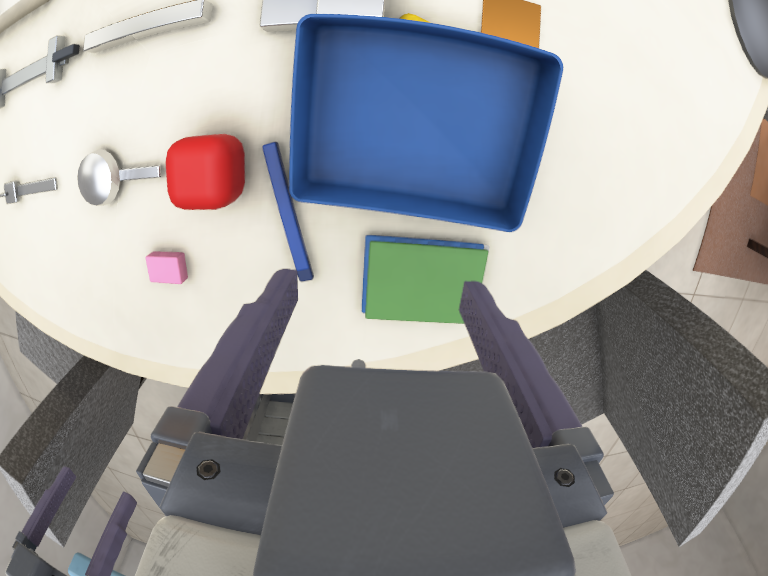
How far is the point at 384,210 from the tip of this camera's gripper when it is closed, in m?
0.102

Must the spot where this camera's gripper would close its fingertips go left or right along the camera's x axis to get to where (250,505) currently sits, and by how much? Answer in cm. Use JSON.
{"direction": "left", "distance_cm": 2.0}

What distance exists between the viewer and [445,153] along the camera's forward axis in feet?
0.861

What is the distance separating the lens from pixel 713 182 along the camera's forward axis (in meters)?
0.279

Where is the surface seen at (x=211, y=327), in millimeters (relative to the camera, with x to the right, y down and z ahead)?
(-194, 44, 353)

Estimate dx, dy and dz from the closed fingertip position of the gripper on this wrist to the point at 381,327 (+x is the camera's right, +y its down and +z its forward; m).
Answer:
(-0.001, 0.040, 0.186)

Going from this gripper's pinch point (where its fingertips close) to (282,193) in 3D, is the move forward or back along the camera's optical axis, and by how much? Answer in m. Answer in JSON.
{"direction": "forward", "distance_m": 0.114}

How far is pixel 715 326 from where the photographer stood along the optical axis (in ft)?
1.013

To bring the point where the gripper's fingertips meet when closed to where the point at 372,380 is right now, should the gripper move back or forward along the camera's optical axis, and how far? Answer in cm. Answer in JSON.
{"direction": "back", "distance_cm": 12.1}

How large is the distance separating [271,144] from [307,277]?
4.97 inches

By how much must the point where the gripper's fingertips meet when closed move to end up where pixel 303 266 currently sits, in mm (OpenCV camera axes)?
(-73, -21, 144)

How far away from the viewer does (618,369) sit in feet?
1.976

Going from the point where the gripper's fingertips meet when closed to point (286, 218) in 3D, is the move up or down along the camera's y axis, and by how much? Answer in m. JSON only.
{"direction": "up", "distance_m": 0.062}

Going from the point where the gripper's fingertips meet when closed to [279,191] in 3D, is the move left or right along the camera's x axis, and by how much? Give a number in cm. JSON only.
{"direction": "left", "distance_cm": 8.9}

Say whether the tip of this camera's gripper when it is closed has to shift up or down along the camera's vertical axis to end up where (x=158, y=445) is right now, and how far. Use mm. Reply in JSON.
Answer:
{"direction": "down", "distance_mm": 35}

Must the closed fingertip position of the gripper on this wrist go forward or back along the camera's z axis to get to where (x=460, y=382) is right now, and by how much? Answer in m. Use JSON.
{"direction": "back", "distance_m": 0.121}

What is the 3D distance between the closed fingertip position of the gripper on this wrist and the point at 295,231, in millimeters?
159

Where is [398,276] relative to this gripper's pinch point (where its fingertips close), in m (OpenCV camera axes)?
(0.015, -0.012, 0.148)
